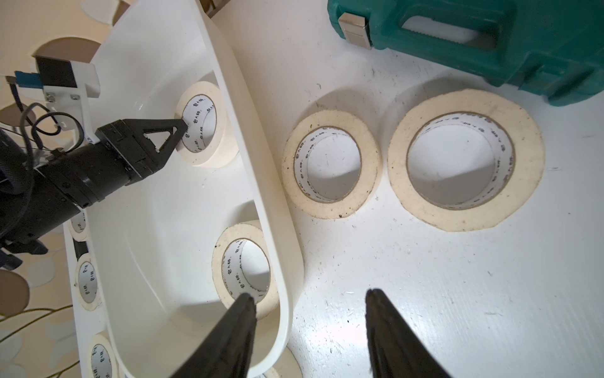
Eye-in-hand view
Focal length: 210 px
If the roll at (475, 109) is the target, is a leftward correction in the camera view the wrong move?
yes

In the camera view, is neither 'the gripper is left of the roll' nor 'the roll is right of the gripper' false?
yes

